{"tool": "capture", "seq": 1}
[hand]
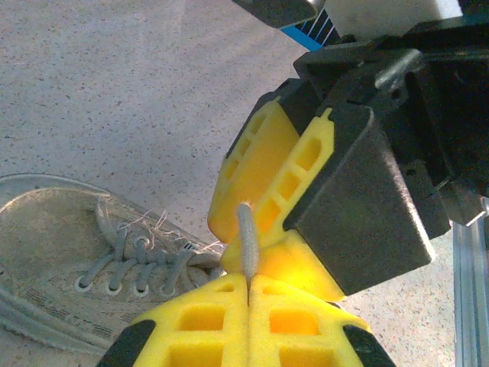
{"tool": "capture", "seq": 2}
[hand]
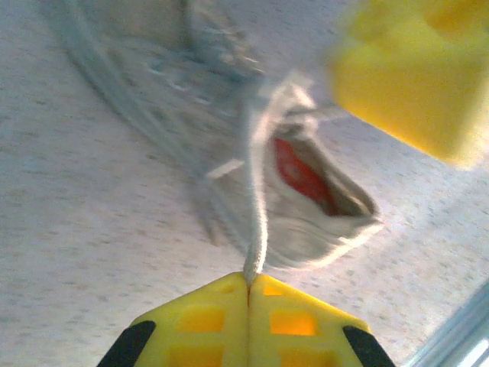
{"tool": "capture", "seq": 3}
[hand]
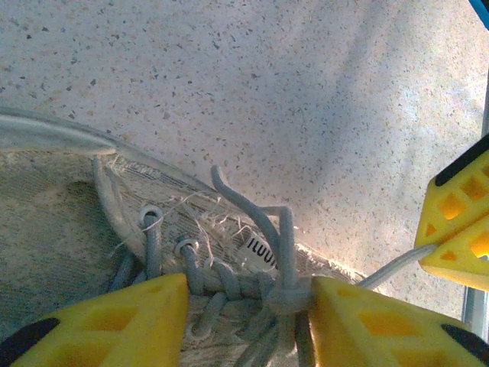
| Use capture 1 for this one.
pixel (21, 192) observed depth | 17.2 cm |
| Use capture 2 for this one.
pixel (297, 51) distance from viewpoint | 24.9 cm |
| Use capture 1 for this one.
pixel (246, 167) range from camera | 12.7 cm |
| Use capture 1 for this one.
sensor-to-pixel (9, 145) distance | 23.9 cm |
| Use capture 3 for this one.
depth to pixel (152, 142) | 15.9 cm |
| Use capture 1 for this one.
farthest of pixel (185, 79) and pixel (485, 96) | Pixel (185, 79) |
